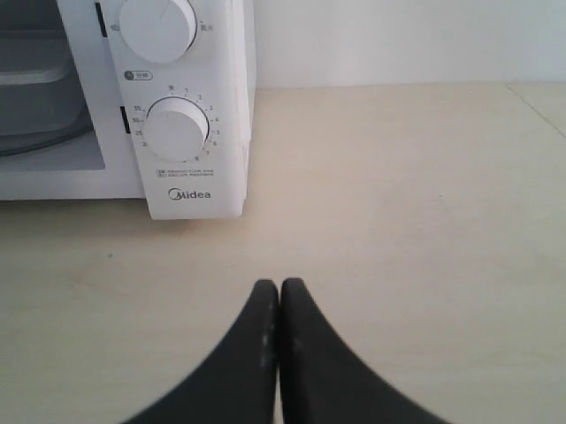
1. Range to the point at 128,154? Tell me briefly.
Roughly 0.382 meters from the viewpoint.
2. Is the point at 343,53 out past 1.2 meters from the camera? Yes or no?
no
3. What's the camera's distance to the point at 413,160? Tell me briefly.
That's 0.497 meters.
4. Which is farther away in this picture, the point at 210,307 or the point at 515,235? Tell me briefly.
Probably the point at 515,235.
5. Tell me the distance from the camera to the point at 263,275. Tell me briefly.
I'd say 0.358 meters.
